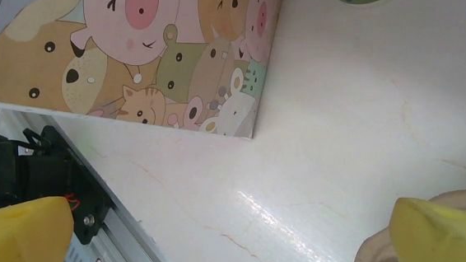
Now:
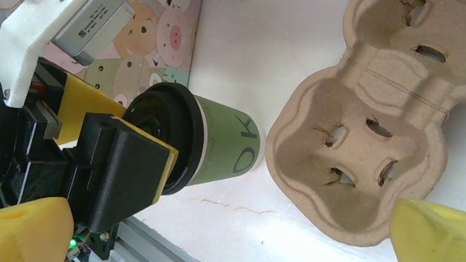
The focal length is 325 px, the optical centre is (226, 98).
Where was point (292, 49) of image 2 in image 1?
[404, 103]
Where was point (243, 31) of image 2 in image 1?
[334, 48]
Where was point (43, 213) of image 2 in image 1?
on the gripper
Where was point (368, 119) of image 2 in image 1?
out of view
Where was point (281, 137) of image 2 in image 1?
[386, 252]
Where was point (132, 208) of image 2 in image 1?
moved
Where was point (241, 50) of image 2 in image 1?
[324, 73]
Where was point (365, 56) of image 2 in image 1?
out of view
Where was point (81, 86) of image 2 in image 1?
moved
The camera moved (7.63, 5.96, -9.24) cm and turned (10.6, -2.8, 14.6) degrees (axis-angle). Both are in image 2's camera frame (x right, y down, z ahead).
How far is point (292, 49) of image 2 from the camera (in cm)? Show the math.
In image 1: (404, 103)
Lens distortion: small
With the camera's turn undone = (404, 103) rotated by (-10.6, 2.8, -14.6) degrees = (430, 115)
Parallax in x = 430 - 292 = 138 px
Pixels from centre = 430 - 226 = 204 px
Depth = (focal length × move right - pixels from centre × move ahead) / parallax = (325 × 7.63 - 204 × (-9.24)) / 138 = (2479.75 - (-1884.96)) / 138 = 4364.71 / 138 = 31.6 cm
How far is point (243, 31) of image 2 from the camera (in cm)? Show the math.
In image 1: (334, 48)
Lens distortion: small
With the camera's turn undone = (334, 48) rotated by (-10.6, 2.8, -14.6) degrees = (341, 80)
Parallax in x = 341 - 243 = 98 px
Pixels from centre = 341 - 226 = 115 px
Depth = (focal length × move right - pixels from centre × move ahead) / parallax = (325 × 7.63 - 115 × (-9.24)) / 98 = (2479.75 - (-1062.6)) / 98 = 3542.35 / 98 = 36.1 cm
